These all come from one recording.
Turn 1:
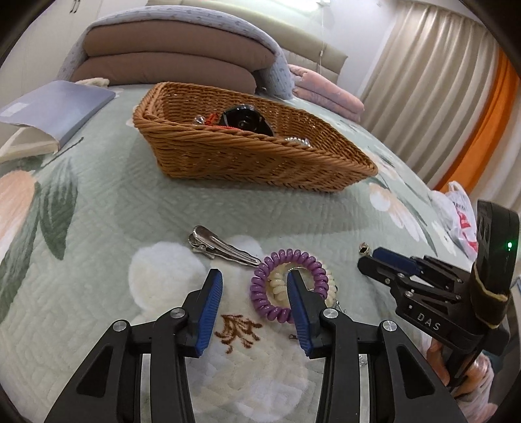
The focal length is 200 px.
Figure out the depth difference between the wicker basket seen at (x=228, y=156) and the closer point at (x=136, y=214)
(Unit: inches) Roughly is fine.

1 in

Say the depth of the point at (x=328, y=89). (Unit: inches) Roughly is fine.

42 in

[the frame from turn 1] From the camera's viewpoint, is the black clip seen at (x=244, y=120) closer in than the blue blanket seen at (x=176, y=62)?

yes

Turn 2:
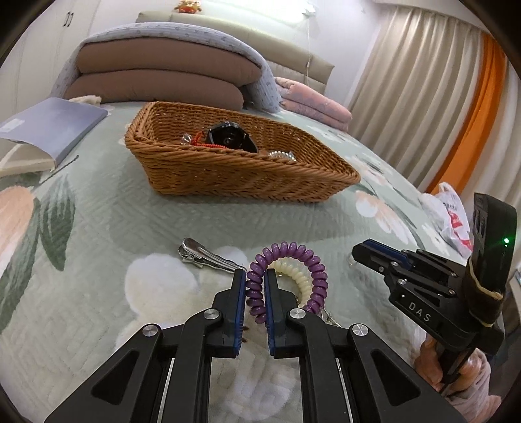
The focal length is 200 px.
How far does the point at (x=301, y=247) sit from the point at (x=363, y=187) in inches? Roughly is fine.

15 in

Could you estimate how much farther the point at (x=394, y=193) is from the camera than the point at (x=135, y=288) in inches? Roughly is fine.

16 in

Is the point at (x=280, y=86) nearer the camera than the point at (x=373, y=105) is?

yes

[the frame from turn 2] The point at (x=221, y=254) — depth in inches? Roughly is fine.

6 in

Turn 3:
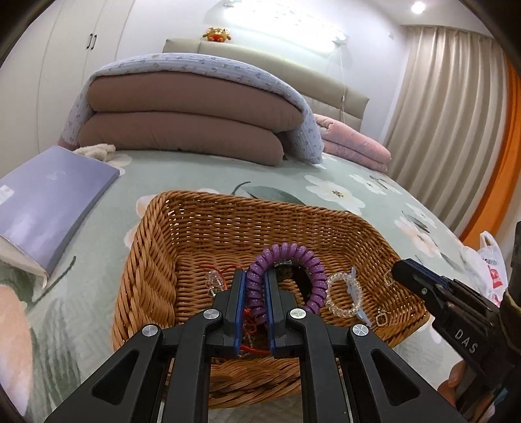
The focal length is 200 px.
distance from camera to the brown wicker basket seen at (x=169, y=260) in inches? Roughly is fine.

7 in

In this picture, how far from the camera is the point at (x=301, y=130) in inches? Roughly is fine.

23 in

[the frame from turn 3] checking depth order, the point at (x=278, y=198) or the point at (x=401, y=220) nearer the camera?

the point at (x=278, y=198)

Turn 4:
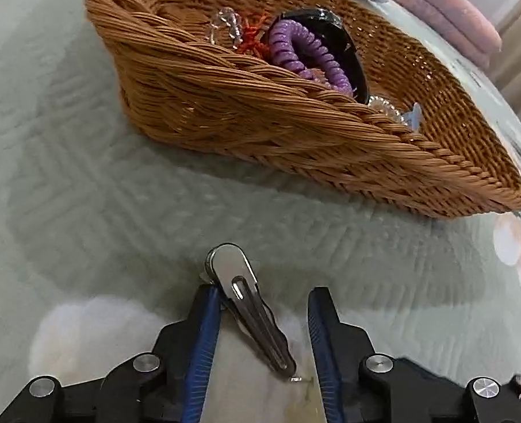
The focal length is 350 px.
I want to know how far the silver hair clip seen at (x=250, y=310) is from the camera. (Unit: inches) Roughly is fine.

5 in

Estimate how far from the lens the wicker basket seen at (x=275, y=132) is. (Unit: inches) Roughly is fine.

5 in

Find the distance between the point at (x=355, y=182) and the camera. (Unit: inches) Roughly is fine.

7 in

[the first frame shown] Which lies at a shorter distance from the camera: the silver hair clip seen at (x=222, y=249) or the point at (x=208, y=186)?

the silver hair clip seen at (x=222, y=249)

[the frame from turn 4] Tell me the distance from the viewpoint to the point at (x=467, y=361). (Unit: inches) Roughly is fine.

7 in

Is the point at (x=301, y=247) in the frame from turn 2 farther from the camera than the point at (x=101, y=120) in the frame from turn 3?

no

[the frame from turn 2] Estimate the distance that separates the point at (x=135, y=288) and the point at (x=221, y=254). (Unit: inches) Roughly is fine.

3 in

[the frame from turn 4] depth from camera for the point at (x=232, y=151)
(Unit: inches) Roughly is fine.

6 in

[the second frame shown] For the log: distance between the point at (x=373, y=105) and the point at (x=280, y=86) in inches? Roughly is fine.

45 in

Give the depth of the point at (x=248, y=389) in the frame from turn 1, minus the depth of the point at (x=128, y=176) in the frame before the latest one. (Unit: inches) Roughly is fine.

-10 in

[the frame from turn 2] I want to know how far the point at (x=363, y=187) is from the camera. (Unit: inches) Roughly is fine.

17 in

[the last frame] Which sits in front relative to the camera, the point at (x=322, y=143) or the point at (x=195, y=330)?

the point at (x=195, y=330)

